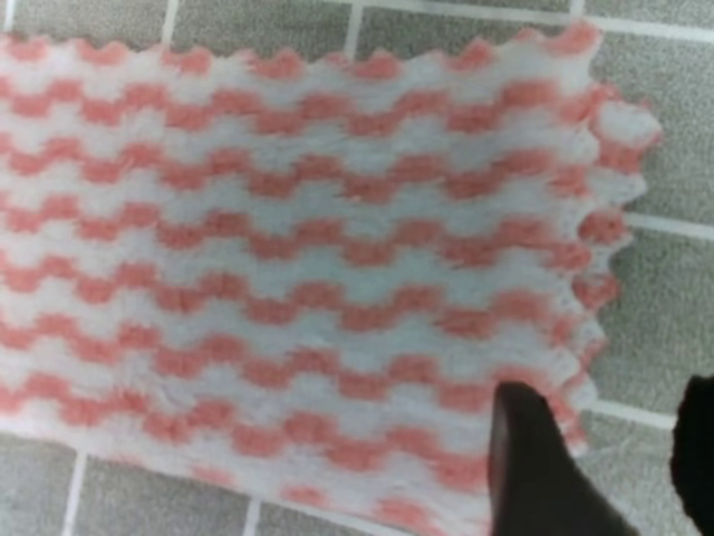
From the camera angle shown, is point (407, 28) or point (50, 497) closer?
point (407, 28)

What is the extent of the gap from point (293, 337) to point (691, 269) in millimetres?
86

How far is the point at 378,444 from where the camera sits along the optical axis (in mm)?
149

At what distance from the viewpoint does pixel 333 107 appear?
0.517 feet

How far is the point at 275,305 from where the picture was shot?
158mm

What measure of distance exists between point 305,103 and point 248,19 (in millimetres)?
27

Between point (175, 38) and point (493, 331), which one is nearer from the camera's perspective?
point (493, 331)

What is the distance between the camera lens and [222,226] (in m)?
0.162

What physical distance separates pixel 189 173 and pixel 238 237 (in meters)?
0.020

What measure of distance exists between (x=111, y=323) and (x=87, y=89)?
60 mm

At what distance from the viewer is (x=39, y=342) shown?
0.173 m

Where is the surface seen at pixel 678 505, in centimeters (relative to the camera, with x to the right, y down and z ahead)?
(6.9, 4.5, 14.1)

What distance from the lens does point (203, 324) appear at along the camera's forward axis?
161mm

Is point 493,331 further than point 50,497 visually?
No

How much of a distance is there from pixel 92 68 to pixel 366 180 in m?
0.078

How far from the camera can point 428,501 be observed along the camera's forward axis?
14.7 cm

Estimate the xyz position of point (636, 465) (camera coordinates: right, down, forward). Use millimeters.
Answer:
(61, 37, 143)

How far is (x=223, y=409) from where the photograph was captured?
0.520 feet

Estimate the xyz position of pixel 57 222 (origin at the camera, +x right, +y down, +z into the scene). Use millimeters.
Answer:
(-73, -16, 174)

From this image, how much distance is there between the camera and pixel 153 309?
6.48 inches
